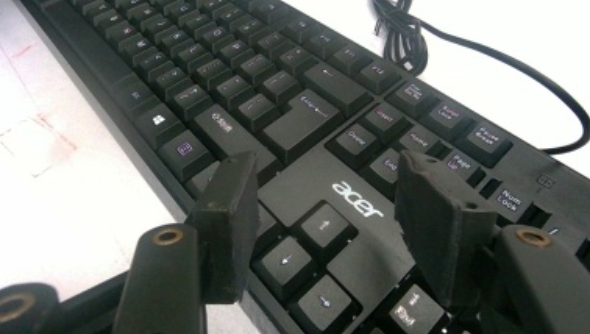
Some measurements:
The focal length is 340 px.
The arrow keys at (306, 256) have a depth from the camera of 12.0 cm.
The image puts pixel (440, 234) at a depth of 7.5 cm.
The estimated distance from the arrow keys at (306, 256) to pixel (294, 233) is 1.1 cm.
